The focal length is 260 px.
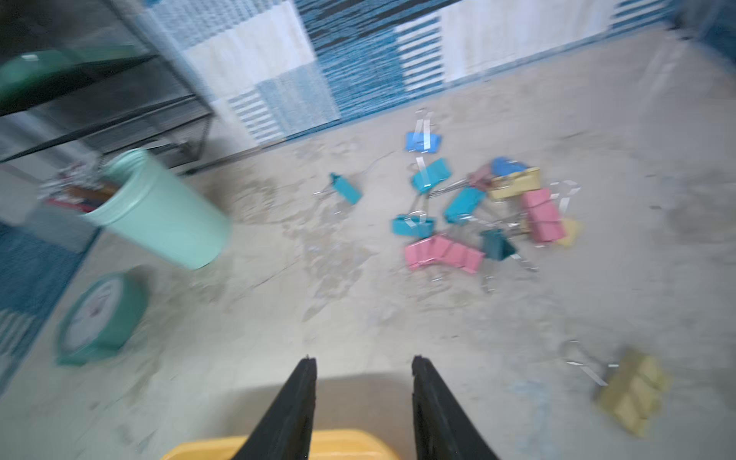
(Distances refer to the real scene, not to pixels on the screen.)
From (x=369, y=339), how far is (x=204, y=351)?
236 millimetres

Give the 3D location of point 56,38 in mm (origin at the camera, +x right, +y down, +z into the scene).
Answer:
(-501, -288, 421)

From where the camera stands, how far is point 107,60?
365 millimetres

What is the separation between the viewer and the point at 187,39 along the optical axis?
432mm

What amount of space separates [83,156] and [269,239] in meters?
0.56

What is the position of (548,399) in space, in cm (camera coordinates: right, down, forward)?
(15.6, 13.5, 21.7)

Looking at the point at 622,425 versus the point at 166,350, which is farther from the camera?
the point at 166,350

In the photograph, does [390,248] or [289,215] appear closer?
[390,248]

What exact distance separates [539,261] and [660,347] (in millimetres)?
103

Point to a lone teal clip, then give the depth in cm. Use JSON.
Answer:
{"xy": [345, 188], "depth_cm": 37.2}

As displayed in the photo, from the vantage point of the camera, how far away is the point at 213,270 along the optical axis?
0.42 meters

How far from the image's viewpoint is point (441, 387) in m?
0.08

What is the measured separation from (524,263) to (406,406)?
18.3cm

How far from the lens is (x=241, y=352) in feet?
1.09

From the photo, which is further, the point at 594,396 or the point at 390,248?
the point at 390,248

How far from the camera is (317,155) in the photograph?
1.603 ft

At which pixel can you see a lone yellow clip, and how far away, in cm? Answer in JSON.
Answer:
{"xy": [633, 390], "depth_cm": 19.5}

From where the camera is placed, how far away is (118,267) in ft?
1.69

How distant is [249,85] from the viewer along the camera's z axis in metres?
0.49
